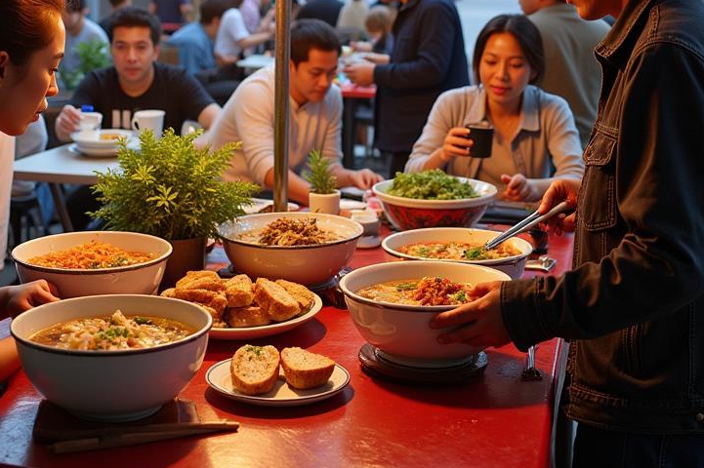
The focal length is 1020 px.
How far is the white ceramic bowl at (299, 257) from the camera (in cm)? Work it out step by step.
Endpoints: (218, 232), (356, 249)
Real span ≈ 37.0 cm
Span in pixels = sqrt((356 - 218)^2 + (249 - 232)^2) = 139 px
Depth = focal length * real span / span in pixels = 1020 * 37.0 / 139 = 271.5 cm
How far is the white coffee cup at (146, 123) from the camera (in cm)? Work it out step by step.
Endpoints: (132, 123), (164, 123)
Real span ≈ 16.4 cm
Span in pixels = 164 - 132 = 32 px
Depth = focal length * real span / span in pixels = 1020 * 16.4 / 32 = 522.8 cm
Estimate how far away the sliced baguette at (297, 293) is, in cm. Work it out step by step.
Endpoints: (280, 279), (308, 312)
Real span ≈ 10.7 cm
Span in pixels = sqrt((308 - 280)^2 + (312 - 279)^2) = 43 px
Depth = focal length * real span / span in pixels = 1020 * 10.7 / 43 = 253.8 cm
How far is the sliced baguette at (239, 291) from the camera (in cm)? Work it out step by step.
Endpoints: (239, 274), (239, 307)
Real span ≈ 7.7 cm
Span in pixels = 307 - 274 = 33 px
Depth = focal length * real span / span in pixels = 1020 * 7.7 / 33 = 238.0 cm
